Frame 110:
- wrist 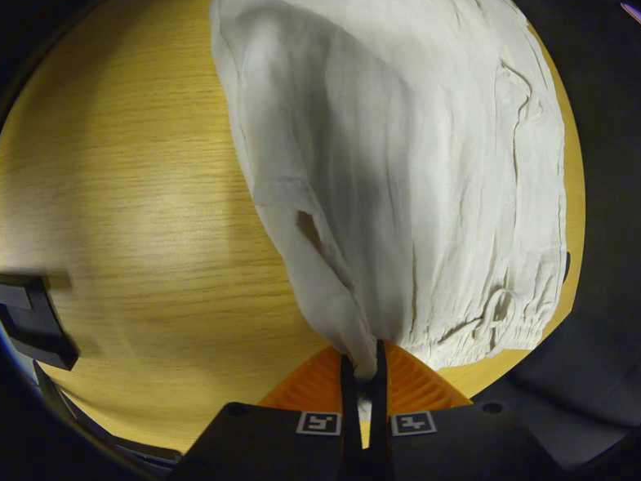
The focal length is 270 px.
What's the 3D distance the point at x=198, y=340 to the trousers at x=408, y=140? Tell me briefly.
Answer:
roughly 0.161 m
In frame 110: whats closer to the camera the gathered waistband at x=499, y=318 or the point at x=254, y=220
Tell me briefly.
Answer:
That's the point at x=254, y=220.
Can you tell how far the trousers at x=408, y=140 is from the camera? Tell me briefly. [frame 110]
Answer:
It's roughly 0.127 m from the lens.
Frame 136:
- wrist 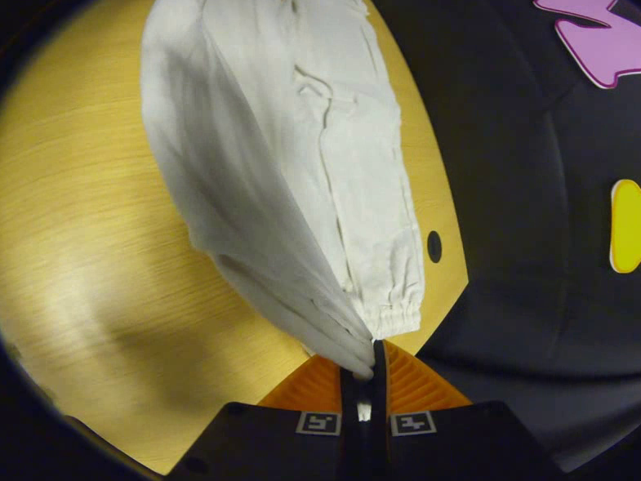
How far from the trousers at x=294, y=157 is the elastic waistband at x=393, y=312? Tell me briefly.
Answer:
0.206 m or so.
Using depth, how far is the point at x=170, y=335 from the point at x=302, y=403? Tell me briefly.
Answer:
Just about 0.117 m.
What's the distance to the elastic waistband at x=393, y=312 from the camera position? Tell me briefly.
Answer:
The depth is 0.268 m.
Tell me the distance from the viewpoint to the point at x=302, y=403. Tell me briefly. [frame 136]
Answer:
Approximately 0.072 m.
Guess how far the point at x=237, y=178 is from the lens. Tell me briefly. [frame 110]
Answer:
Its depth is about 0.108 m.
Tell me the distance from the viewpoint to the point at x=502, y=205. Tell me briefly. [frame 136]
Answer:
That's 0.426 m.
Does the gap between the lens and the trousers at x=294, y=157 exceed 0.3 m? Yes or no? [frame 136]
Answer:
no
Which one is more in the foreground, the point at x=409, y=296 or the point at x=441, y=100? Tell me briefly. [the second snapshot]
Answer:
The point at x=409, y=296 sits closer.
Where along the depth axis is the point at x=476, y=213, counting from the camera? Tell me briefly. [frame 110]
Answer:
Estimated at 0.157 m.
